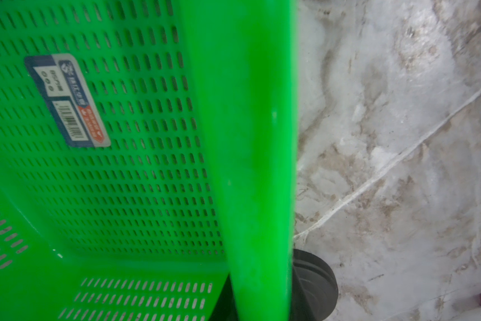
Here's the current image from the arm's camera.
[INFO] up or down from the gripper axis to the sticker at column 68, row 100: Up.
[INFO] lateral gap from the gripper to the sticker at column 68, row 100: Left 5 inches.
